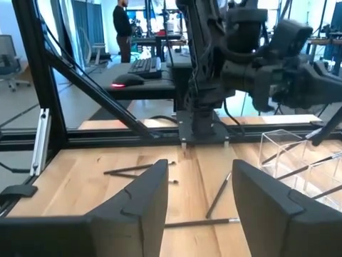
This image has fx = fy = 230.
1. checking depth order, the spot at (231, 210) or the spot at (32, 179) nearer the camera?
Closer: the spot at (231, 210)
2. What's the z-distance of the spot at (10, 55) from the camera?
Around 150.9 inches.
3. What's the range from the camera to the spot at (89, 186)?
It's 17.6 inches away.
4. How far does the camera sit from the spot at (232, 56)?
It's 14.6 inches away.
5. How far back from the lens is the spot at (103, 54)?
I'd estimate 182.2 inches.
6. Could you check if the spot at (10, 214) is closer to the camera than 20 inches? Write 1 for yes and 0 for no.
1
